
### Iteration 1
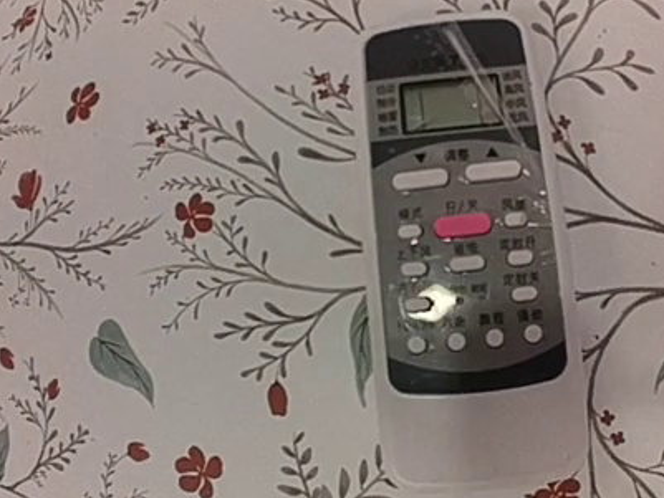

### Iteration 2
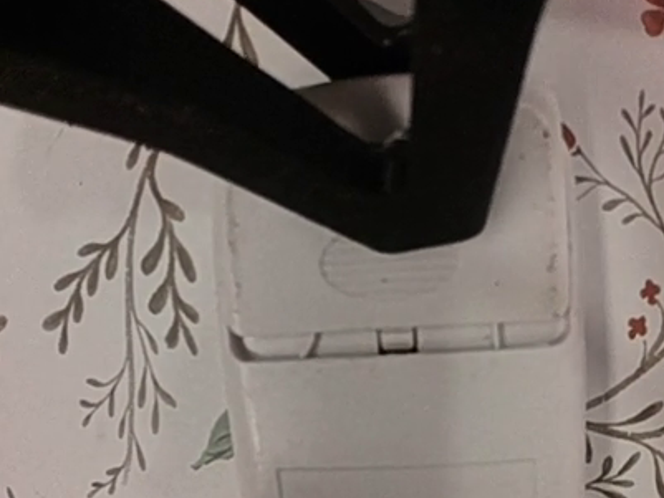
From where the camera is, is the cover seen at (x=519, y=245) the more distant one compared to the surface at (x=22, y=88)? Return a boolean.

True

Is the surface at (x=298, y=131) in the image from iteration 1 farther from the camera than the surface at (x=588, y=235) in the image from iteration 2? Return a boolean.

True

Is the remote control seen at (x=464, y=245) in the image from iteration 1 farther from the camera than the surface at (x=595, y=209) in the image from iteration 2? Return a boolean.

True

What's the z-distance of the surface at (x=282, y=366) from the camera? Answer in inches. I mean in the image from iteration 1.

6.4 in

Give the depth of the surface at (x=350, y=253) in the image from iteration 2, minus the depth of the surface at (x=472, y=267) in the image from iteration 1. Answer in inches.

-2.4 in

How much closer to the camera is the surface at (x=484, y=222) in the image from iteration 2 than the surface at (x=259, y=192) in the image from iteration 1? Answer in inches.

4.2 in

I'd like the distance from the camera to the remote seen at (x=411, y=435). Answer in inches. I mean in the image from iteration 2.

2.9 in

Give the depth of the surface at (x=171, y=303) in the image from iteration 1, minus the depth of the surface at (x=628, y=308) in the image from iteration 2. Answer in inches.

3.5 in

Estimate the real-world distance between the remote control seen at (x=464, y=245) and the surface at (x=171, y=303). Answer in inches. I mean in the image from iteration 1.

3.7 in

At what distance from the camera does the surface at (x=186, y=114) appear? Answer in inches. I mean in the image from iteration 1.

7.4 in

